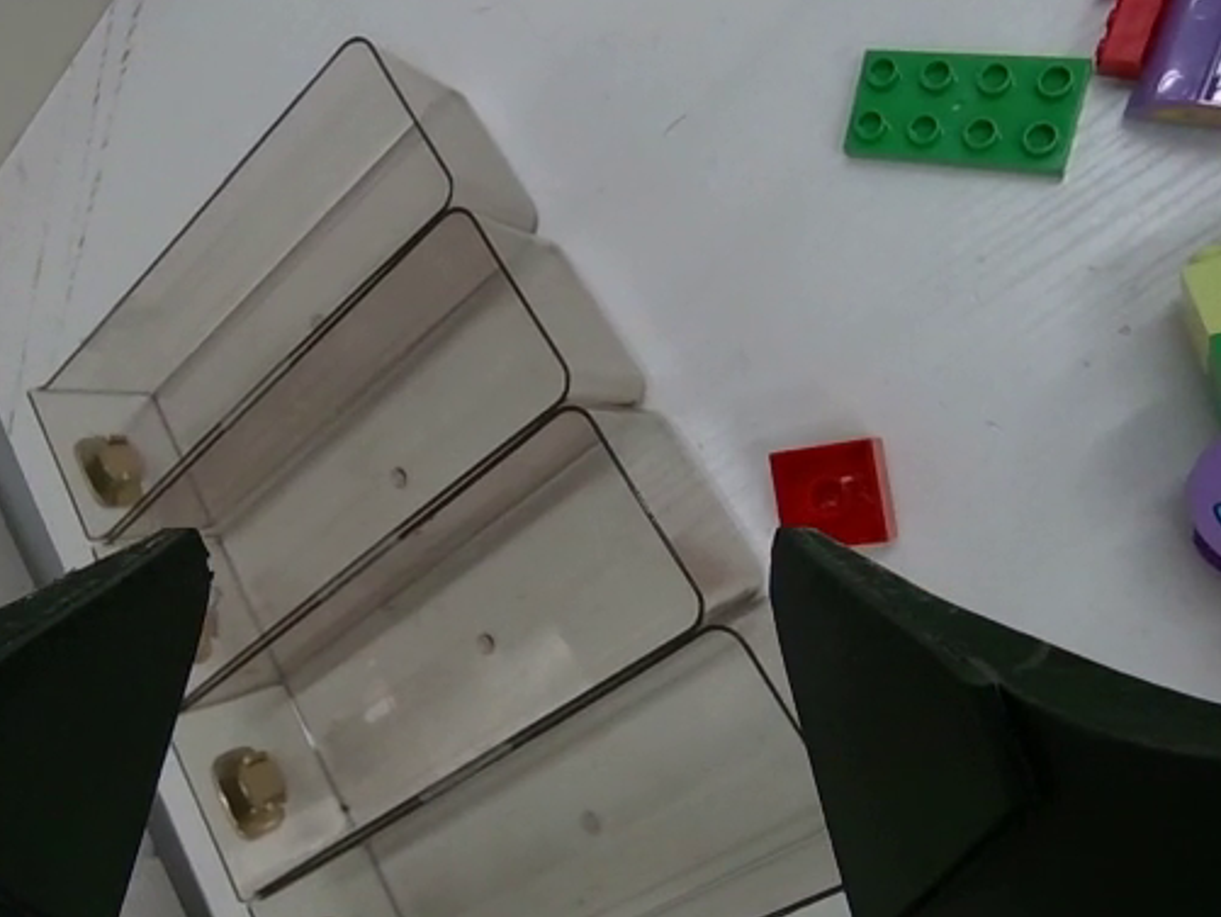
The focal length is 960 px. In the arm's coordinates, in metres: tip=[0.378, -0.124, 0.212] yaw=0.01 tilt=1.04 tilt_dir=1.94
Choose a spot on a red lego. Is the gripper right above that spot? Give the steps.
Red lego: at (833, 485)
Spot straight below the gripper: (804, 514)
Offset right in the picture ≈ 0.014 m
Offset up in the picture ≈ 0.010 m
Picture right, in the arm's axes = (cos(yaw), sin(yaw)) = (cos(0.01), sin(0.01)) = (1.000, 0.010)
Picture up, in the arm's axes = (-sin(yaw), cos(yaw)) = (-0.010, 1.000)
Move = offset right × picture right + offset up × picture up = 0.014 × (1.000, 0.010) + 0.010 × (-0.010, 1.000) = (0.014, 0.010) m
Target = tip + move = (0.378, -0.124) + (0.014, 0.010) = (0.392, -0.114) m
Distance to move = √(0.014² + 0.010²) = 0.017 m
Lined up (within 0.02 m)? 0.017 < 0.02, so yes
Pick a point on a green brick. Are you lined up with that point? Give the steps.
Green brick: at (993, 113)
Spot straight below the gripper: (804, 514)
Offset right in the picture ≈ 0.062 m
Offset up in the picture ≈ 0.118 m
Picture right, in the arm's axes = (cos(yaw), sin(yaw)) = (cos(0.01), sin(0.01)) = (1.000, 0.010)
Picture up, in the arm's axes = (-sin(yaw), cos(yaw)) = (-0.010, 1.000)
Move = offset right × picture right + offset up × picture up = 0.062 × (1.000, 0.010) + 0.118 × (-0.010, 1.000) = (0.061, 0.119) m
Target = tip + move = (0.378, -0.124) + (0.061, 0.119) = (0.439, -0.005) m
Distance to move = √(0.061² + 0.119²) = 0.134 m
Lined up (within 0.02 m)? 0.134 ≥ 0.02, so no
